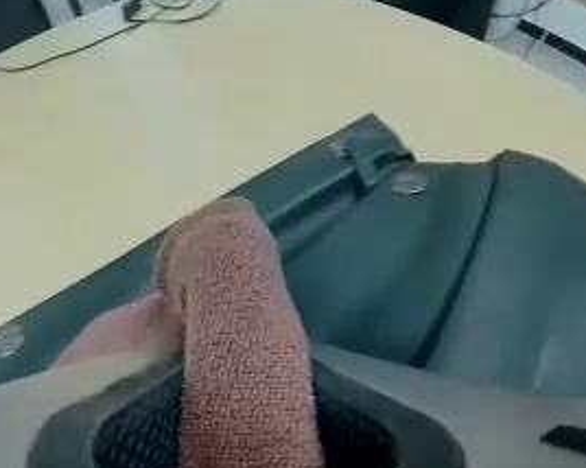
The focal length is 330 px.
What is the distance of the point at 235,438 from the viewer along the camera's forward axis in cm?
6.9

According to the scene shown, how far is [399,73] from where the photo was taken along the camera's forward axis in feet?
0.950

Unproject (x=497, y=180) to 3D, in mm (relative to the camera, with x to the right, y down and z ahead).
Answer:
(104, -24, 158)

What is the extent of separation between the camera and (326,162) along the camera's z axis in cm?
20.1

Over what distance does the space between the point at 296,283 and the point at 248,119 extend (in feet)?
0.533

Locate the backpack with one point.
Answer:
(563, 283)

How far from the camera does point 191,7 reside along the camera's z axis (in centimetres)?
42.0

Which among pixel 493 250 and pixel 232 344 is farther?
pixel 493 250

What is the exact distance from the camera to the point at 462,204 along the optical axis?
0.502ft

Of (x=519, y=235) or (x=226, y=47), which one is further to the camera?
(x=226, y=47)

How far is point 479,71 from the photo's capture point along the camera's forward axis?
0.961 feet

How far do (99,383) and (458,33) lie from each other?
0.461 m

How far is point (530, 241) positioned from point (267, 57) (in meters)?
0.290

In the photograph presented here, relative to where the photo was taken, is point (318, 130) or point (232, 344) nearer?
point (232, 344)

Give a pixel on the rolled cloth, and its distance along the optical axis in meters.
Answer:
[235,348], 0.080 meters

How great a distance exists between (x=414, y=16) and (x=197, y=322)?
0.459 metres

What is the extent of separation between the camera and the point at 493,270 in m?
0.131

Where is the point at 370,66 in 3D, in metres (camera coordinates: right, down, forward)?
(0.080, -0.160, 0.297)

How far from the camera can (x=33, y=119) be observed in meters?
0.272
